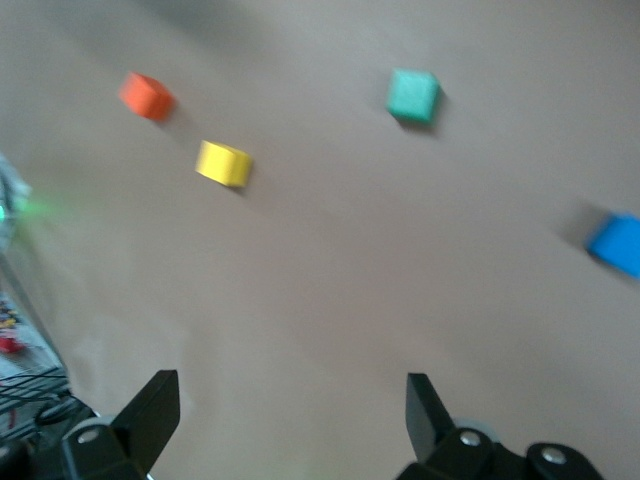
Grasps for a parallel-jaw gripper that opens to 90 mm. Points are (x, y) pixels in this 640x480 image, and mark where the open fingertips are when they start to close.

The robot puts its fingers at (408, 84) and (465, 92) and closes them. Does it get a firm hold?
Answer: No

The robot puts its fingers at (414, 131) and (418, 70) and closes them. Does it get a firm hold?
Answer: Yes

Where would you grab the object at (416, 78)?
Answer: [[389, 98], [444, 105]]

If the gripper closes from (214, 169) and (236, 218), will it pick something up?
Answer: No

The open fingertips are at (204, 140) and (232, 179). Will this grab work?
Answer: No

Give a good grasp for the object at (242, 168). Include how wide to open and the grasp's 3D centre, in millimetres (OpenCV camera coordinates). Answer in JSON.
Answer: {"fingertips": [[222, 189], [240, 141]], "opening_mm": 81, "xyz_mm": [-143, -119, 605]}

